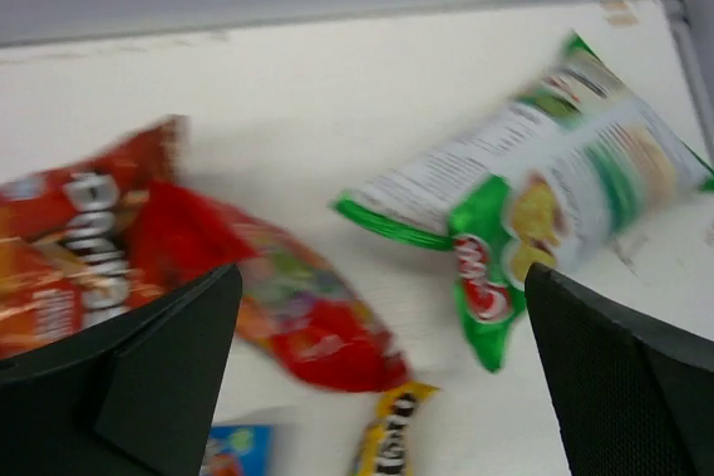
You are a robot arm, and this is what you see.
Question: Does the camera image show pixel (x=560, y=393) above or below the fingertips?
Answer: below

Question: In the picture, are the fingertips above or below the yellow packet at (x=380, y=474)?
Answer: above

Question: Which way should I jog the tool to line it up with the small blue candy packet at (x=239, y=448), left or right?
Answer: left

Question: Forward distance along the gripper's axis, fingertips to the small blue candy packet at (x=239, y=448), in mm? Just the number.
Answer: 6

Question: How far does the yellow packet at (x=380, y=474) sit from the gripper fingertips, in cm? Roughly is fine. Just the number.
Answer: 24

